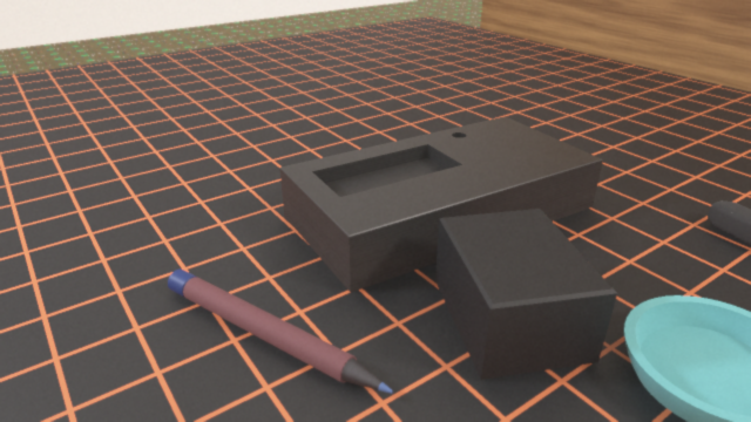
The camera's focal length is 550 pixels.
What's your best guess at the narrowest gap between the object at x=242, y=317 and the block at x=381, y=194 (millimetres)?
37
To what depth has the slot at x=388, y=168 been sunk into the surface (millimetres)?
9
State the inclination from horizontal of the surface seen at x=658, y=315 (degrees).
68
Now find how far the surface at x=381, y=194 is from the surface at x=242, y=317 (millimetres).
89
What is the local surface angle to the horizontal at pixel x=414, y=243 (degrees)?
90
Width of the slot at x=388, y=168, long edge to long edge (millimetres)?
33
